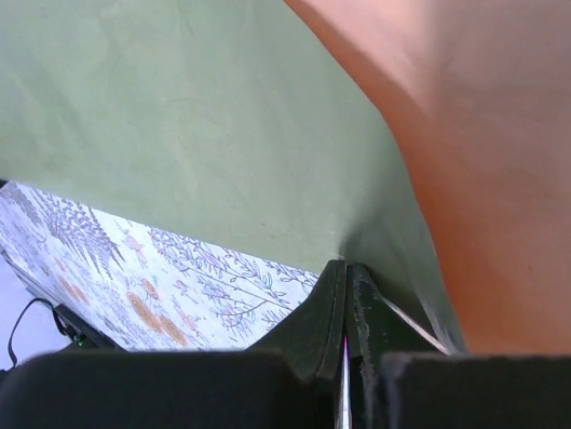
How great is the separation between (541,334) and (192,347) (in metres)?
0.265

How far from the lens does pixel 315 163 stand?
0.437ft

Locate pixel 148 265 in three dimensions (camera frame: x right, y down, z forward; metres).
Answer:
(-0.083, 0.031, 0.301)

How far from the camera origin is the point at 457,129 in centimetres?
9.6

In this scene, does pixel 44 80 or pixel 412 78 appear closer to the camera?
pixel 412 78

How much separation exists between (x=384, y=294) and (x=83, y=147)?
0.169 m

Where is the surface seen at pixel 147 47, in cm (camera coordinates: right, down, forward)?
(-4.4, -5.4, 15.8)

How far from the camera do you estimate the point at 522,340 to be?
4.52 inches

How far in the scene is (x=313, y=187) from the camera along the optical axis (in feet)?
0.459

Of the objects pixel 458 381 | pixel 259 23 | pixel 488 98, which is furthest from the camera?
pixel 259 23

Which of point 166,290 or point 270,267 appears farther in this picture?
point 166,290

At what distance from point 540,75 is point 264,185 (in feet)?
0.316

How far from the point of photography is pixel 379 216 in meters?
0.127

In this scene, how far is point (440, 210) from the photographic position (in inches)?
4.39

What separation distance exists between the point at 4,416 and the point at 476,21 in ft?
0.286

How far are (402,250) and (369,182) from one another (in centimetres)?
2.2

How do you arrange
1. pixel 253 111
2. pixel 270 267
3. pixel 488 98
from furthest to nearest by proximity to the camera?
pixel 270 267 → pixel 253 111 → pixel 488 98

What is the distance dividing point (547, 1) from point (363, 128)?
0.050 metres

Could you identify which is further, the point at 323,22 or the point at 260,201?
the point at 260,201

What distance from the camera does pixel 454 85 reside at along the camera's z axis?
0.300ft

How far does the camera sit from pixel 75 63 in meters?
0.197

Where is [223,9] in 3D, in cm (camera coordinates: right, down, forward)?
(-1.6, -5.3, 12.4)

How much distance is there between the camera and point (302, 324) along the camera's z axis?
0.301 ft
